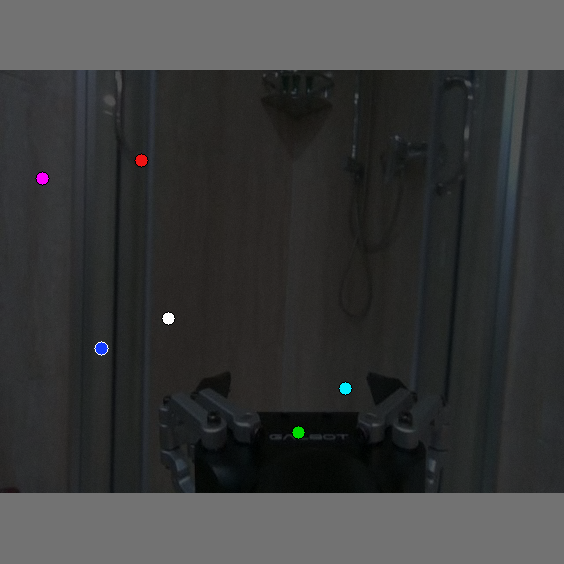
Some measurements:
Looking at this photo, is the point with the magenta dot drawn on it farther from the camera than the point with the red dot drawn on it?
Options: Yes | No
Yes
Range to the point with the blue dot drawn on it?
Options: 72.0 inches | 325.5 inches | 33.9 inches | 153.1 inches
33.9 inches
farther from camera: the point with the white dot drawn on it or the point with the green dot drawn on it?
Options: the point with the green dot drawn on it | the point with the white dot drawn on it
the point with the white dot drawn on it
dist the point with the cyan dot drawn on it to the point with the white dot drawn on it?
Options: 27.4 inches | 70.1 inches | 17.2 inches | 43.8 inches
27.4 inches
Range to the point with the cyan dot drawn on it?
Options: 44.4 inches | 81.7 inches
44.4 inches
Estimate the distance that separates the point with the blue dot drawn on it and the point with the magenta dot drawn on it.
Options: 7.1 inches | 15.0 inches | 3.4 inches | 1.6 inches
15.0 inches
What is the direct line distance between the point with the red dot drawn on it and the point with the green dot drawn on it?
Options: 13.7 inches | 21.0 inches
21.0 inches
